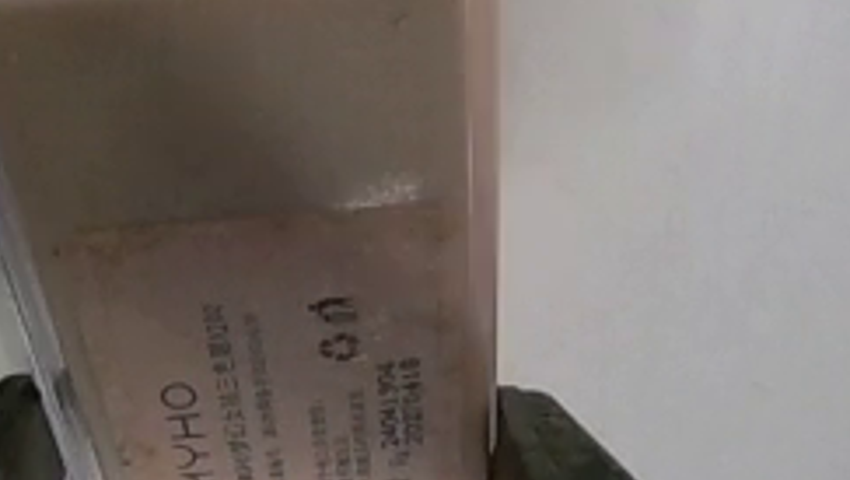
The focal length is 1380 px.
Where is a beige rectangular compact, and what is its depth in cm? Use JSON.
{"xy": [218, 117], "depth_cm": 11.3}
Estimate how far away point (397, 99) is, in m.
0.114
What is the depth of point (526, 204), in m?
0.171
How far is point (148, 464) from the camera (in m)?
0.140
